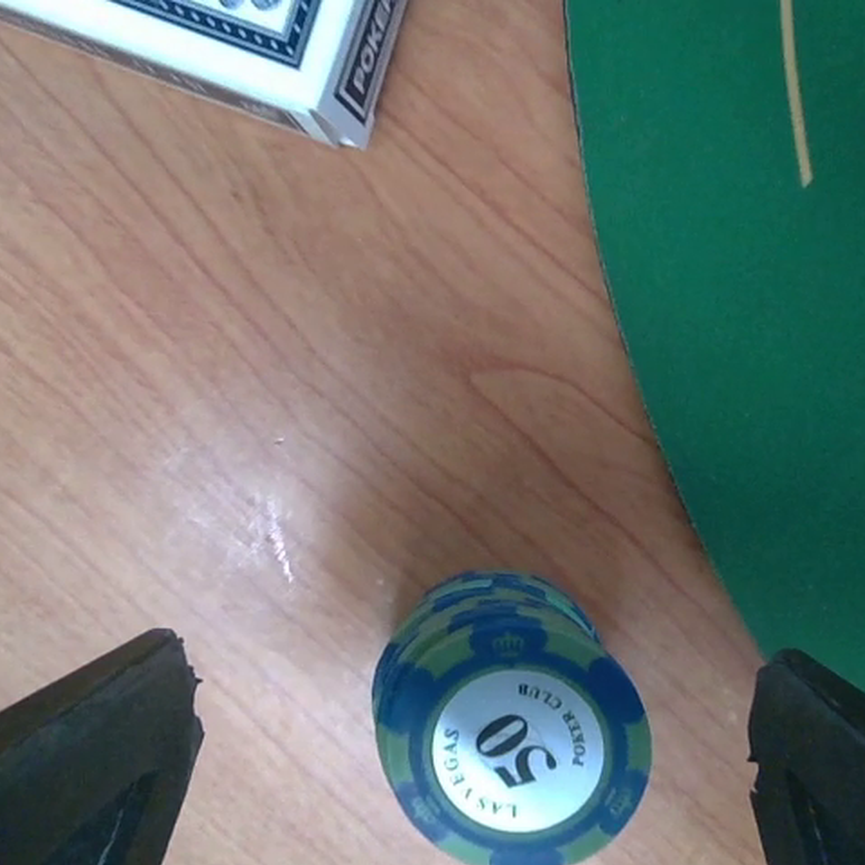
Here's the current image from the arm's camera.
Say the move that gets the fingers lined up with the chip at (511,723).
=> 0.5 centimetres right, 1.0 centimetres down
